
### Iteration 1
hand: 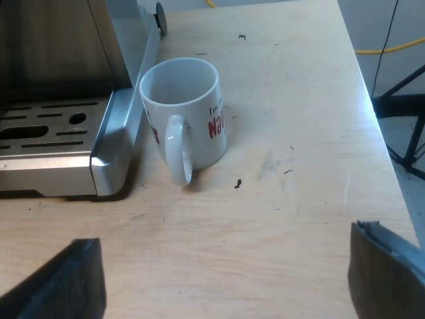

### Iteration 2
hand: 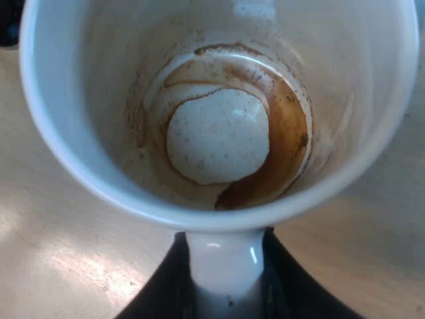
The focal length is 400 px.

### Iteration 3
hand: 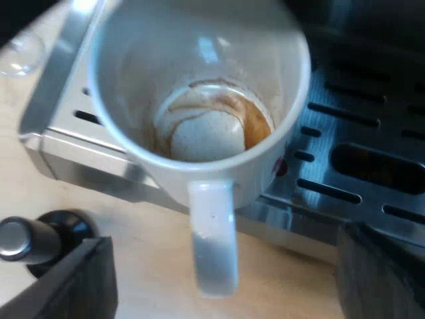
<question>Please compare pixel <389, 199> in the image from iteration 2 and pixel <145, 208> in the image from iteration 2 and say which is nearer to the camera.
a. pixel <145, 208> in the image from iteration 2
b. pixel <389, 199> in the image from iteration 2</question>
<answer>a</answer>
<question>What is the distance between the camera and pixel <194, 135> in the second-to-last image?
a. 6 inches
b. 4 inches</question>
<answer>a</answer>
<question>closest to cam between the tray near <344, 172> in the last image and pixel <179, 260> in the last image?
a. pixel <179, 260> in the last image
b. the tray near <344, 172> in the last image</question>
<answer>b</answer>
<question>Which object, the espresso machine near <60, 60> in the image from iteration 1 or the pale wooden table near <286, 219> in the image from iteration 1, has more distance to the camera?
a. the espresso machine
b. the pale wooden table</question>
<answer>a</answer>
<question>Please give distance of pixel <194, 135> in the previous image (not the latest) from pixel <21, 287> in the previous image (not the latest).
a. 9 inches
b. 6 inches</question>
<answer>a</answer>
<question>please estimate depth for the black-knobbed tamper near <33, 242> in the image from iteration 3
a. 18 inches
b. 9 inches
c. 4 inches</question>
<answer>b</answer>
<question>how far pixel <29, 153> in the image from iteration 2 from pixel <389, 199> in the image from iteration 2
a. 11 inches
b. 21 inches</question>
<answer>a</answer>
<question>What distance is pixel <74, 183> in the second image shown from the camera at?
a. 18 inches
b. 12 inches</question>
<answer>b</answer>
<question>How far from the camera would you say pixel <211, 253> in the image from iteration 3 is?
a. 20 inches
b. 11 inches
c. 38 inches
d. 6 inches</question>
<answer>d</answer>
